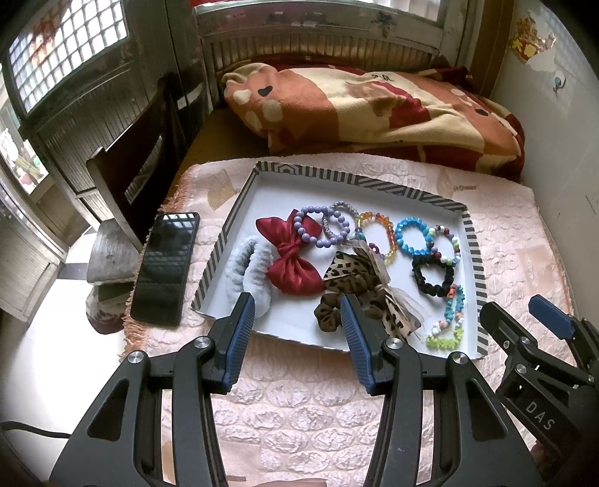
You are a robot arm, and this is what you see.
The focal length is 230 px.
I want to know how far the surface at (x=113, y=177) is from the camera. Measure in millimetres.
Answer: The depth is 267 mm.
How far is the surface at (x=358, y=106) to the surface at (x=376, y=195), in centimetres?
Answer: It comes to 14 cm.
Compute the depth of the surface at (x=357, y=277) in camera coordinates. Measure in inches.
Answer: Depth: 9 in.
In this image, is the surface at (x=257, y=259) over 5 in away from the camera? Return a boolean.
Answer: true
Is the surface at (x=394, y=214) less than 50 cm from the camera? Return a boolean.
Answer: true
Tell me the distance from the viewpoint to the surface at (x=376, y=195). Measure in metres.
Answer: The camera is 0.31 m from the surface at (x=376, y=195).
